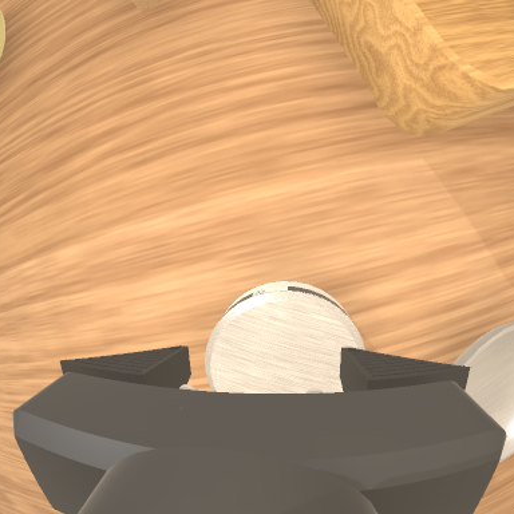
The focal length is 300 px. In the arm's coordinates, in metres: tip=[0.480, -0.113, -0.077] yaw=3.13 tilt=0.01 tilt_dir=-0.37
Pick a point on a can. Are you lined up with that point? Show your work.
Can: pixel (280, 341)
Spot straight below the gripper: (267, 345)
Gap right in the image: about 0.006 m
Gap up in the image: about 0.001 m
Image right, in the arm's axes = (cos(yaw), sin(yaw)) = (cos(3.13), sin(3.13)) = (-1.000, 0.012)
Image up, in the arm's axes = (-sin(yaw), cos(yaw)) = (-0.012, -1.000)
Move = gap right * image right + gap up * image up = 0.006 * (-1.000, 0.012) + 0.001 * (-0.012, -1.000) = (-0.006, -0.001) m
Target = tip + move = (0.480, -0.113) + (-0.006, -0.001) = (0.474, -0.114) m
Length of the move = sqrt((-0.006)^2 + (-0.001)^2) = 0.006 m
Lined up (within 0.02 m)? 0.006 < 0.02, so yes
